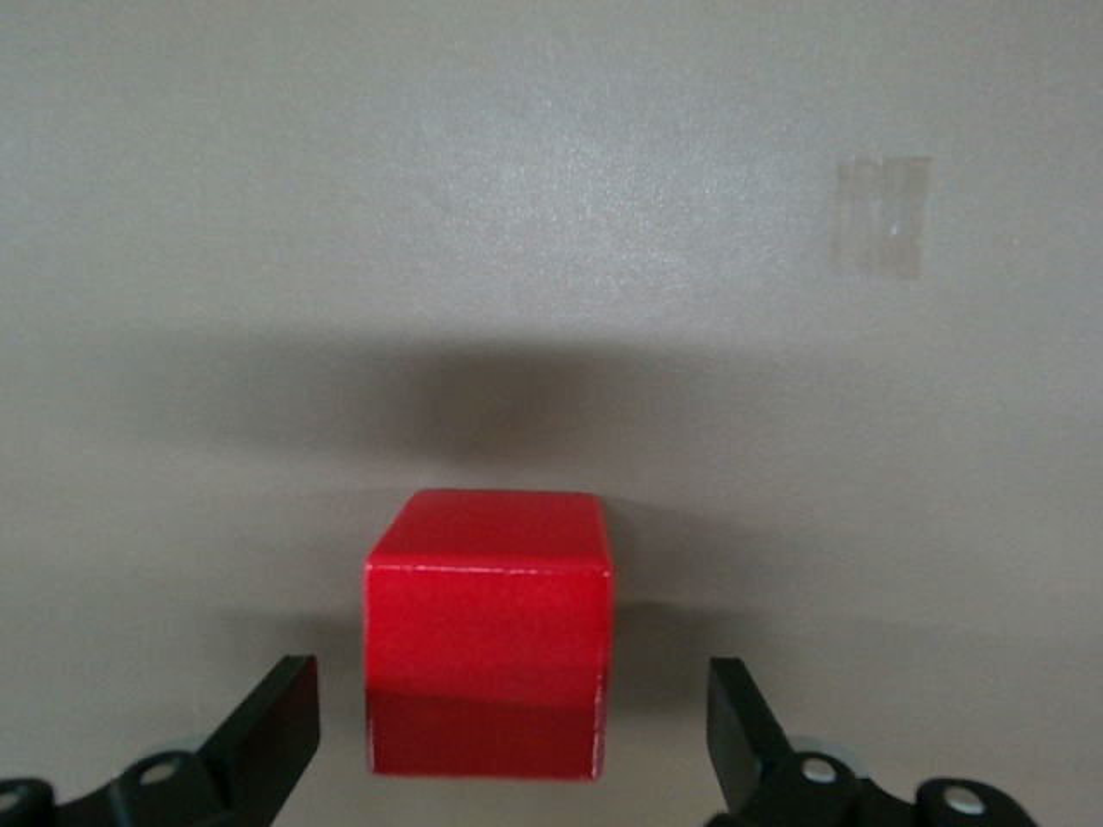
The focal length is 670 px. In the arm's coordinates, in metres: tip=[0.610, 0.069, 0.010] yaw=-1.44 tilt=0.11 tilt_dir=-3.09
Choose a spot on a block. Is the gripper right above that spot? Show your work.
Block: pixel (486, 633)
Where the gripper would land: (514, 673)
Offset right in the picture ~ -0.003 m
Offset up in the picture ~ 0.027 m
Picture right, in the arm's axes = (cos(yaw), sin(yaw)) = (cos(-1.44), sin(-1.44)) = (0.130, -0.991)
Picture up, in the arm's axes = (-sin(yaw), cos(yaw)) = (0.991, 0.130)
Move = offset right * picture right + offset up * picture up = -0.003 * (0.130, -0.991) + 0.027 * (0.991, 0.130) = (0.026, 0.006) m
Goal = tip + move = (0.610, 0.069) + (0.026, 0.006) = (0.636, 0.075) m
Distance to move = sqrt(0.026**2 + 0.006**2) = 0.027 m
Lined up (within 0.02 m)? 0.027 >= 0.02, so no
